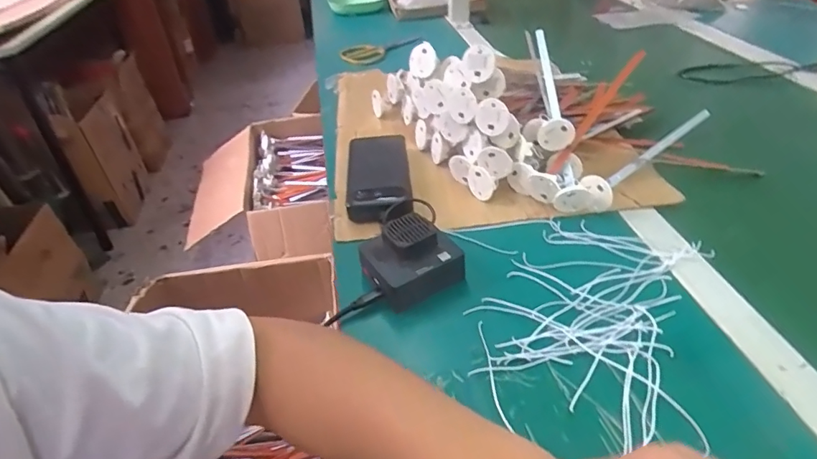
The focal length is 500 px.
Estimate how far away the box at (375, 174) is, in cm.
58.0
